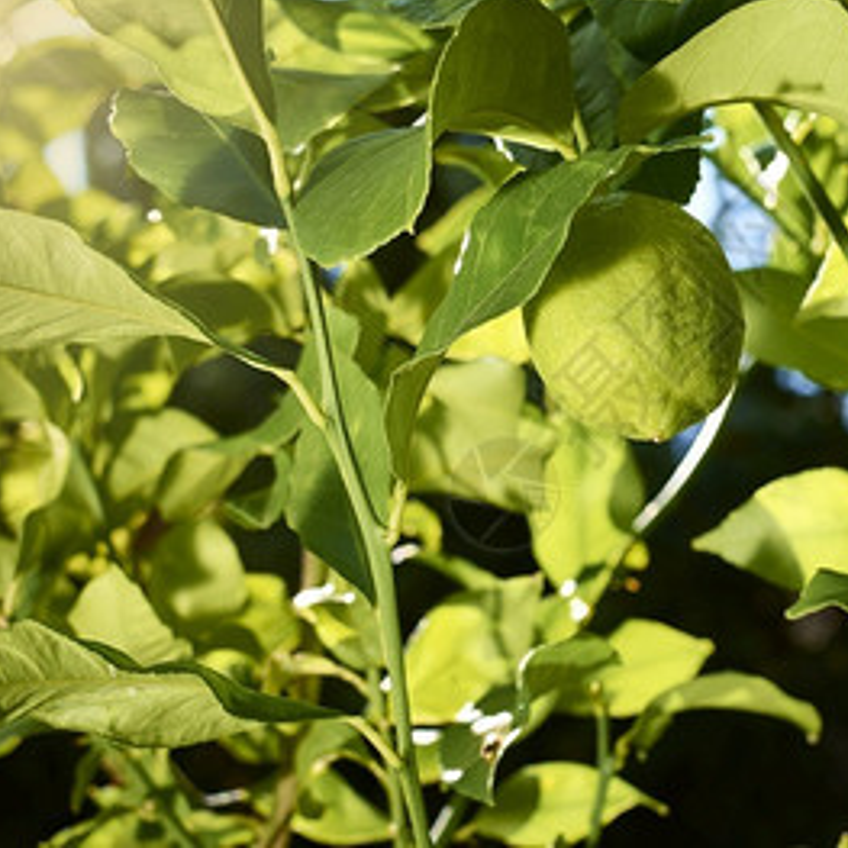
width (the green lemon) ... 0.065 metres
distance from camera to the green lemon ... 0.684 metres
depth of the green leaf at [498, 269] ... 0.645 metres
